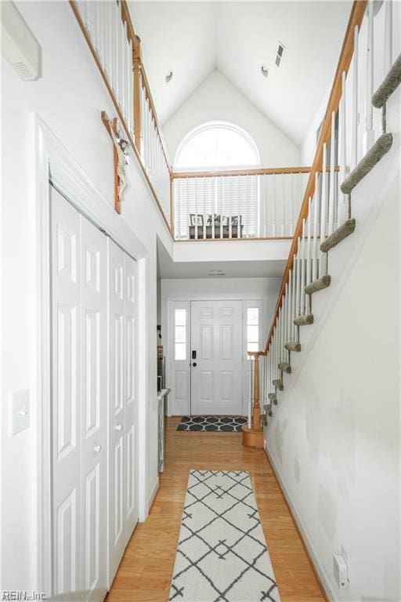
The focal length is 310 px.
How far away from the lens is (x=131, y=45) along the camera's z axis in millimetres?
2125

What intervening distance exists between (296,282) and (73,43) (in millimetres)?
1966

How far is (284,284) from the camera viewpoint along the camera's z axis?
2.79m

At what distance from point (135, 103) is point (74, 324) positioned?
1729mm

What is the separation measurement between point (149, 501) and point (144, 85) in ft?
10.7

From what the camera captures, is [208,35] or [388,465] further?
[208,35]

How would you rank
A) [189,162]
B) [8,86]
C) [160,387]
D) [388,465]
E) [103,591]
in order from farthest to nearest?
[189,162] > [160,387] > [103,591] > [388,465] > [8,86]

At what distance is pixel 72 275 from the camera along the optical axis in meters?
1.27

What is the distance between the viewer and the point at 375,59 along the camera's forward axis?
2.42 metres

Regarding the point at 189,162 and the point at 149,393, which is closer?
the point at 149,393

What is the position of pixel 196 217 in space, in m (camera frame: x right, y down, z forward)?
(-0.04, -1.01, 3.75)

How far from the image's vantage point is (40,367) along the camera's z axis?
92 centimetres

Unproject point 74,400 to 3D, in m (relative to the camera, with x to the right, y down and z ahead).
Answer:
(-0.53, 0.41, 1.29)

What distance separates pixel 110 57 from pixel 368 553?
2.59 meters

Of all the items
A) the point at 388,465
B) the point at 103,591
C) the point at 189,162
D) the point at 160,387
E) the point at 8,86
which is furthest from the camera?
the point at 189,162

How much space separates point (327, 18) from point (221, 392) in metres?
4.88

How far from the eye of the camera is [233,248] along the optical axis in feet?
12.4

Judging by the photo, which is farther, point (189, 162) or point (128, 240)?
point (189, 162)

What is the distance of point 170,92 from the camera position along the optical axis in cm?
471

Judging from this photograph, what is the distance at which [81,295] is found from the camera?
134 cm

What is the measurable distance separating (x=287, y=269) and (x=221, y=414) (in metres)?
3.26

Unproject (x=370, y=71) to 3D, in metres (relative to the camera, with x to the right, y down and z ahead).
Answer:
(0.69, -0.94, 1.27)

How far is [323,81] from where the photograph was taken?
144 inches
